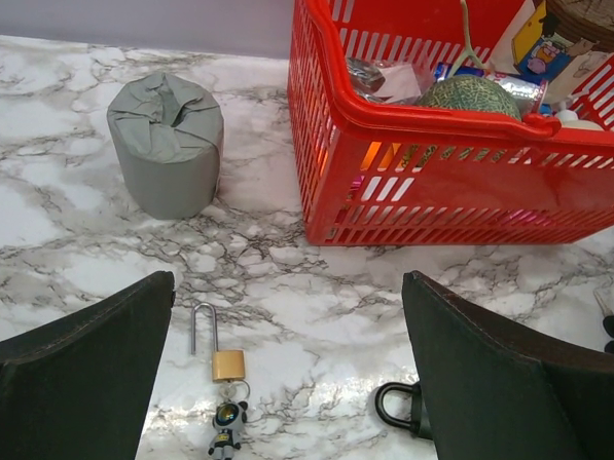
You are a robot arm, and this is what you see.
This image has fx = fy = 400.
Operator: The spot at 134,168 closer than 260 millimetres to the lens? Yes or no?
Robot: No
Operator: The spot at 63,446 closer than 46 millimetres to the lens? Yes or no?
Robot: No
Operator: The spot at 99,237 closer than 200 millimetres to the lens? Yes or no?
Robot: No
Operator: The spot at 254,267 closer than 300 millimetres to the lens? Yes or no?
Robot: No
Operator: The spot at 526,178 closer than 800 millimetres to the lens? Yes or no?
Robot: Yes
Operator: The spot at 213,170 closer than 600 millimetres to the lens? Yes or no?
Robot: Yes
